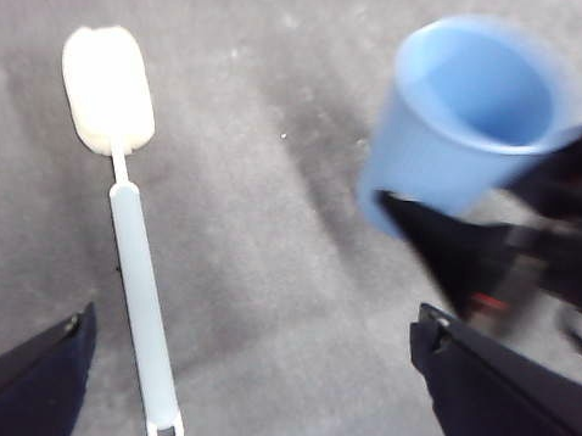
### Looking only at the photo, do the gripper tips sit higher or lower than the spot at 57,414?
Higher.

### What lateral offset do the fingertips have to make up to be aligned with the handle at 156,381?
Left by 2.3 in.

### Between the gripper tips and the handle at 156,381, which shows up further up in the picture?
The gripper tips.

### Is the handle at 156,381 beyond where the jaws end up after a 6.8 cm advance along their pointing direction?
Yep.

